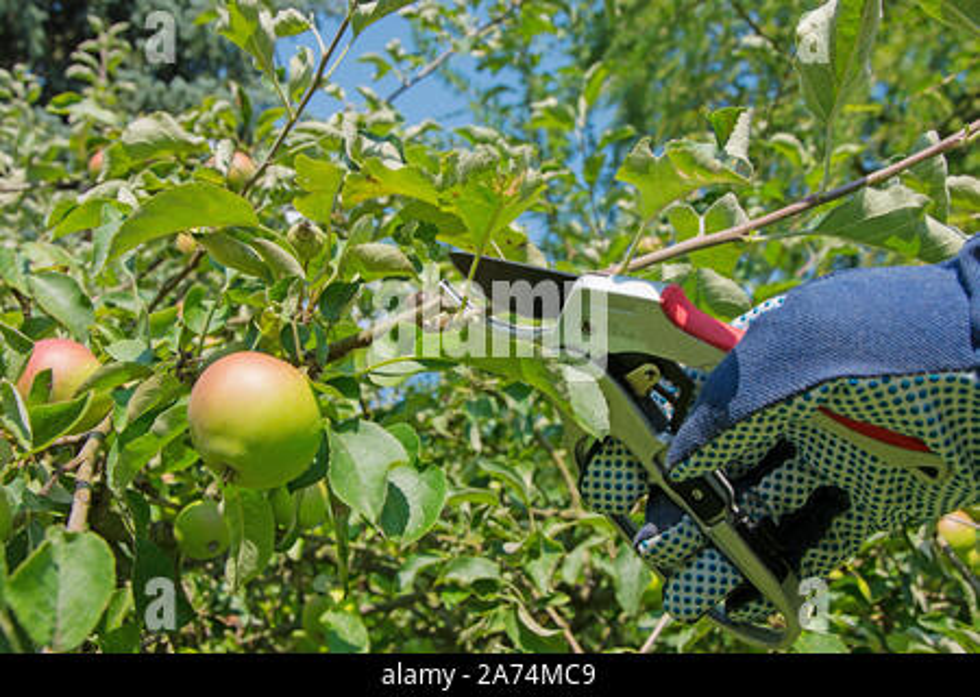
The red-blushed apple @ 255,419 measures 58 millimetres across.
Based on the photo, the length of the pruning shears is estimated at 218 millimetres.
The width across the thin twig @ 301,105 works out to 3 millimetres.
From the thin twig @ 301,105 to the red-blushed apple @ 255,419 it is 192 millimetres.
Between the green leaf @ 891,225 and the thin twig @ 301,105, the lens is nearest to the green leaf.
